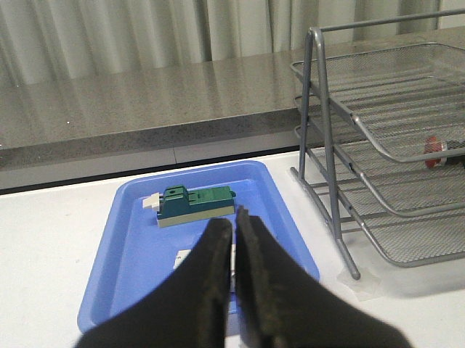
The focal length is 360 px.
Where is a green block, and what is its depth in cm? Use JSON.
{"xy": [195, 204], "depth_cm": 54.2}
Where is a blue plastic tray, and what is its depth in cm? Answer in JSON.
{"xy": [130, 268], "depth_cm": 47.4}
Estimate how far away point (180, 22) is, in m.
1.157
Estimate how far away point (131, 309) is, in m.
0.068
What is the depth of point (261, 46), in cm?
120.8
